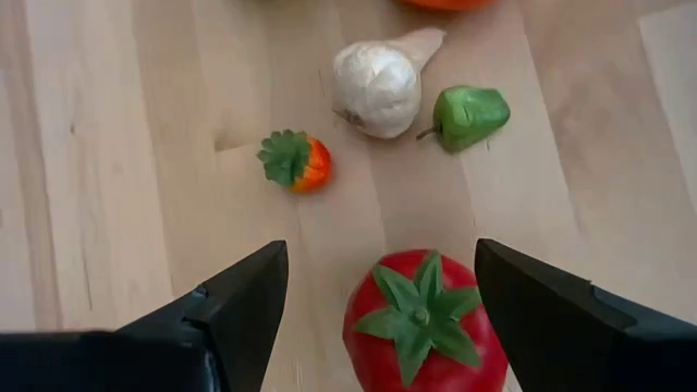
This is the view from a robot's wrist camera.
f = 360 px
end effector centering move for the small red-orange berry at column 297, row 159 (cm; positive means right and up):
[-4, 1]
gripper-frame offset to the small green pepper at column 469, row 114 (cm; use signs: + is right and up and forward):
[4, 3, 7]
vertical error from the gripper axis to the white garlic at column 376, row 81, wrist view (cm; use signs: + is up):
5
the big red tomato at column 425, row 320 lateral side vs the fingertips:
right
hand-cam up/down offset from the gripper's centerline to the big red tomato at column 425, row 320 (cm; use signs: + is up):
-3
